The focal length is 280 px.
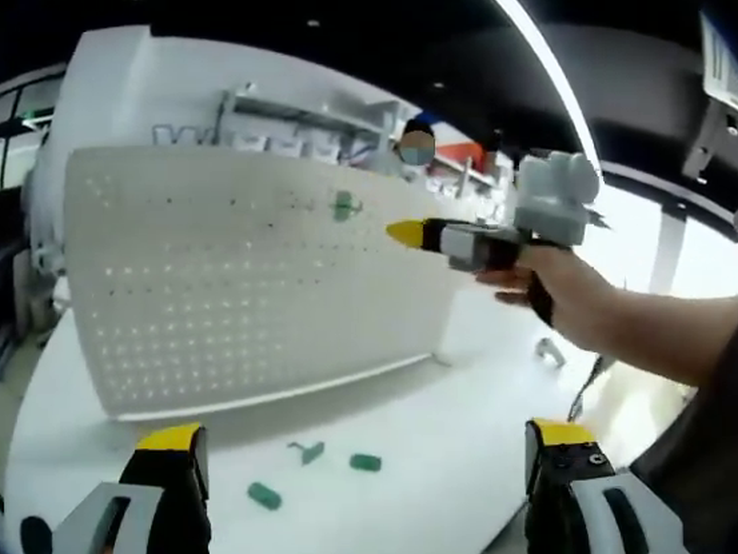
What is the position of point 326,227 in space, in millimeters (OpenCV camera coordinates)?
(-59, -69, 389)

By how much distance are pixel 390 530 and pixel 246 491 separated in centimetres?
17.9

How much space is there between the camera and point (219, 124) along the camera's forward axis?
6.855ft

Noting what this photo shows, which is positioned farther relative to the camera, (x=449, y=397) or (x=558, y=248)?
(x=449, y=397)

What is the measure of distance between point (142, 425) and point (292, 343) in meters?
0.282

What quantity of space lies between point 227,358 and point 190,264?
5.76 inches

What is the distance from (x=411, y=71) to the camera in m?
2.499

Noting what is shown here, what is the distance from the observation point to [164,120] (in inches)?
68.82

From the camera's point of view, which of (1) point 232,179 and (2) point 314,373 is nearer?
(1) point 232,179

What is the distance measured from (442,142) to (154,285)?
4266mm

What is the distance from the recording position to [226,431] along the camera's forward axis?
1.072 feet

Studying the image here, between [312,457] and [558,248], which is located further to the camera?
[312,457]

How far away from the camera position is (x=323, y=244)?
396mm

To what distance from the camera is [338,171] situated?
37.1cm

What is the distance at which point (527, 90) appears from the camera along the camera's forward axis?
235.7 centimetres

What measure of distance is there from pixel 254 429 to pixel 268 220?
11.66 inches

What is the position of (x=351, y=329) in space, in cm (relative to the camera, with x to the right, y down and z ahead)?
(-3.0, 8.9, 48.2)

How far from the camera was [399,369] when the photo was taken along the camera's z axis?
0.592 metres

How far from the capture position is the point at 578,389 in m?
0.585

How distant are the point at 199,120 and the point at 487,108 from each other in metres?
3.391

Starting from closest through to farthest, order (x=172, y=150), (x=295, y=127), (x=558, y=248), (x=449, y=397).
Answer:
(x=558, y=248), (x=172, y=150), (x=449, y=397), (x=295, y=127)

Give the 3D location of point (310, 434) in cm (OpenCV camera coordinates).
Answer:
(-8.7, 23.2, 36.7)

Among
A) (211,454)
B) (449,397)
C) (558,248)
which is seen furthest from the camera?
(449,397)
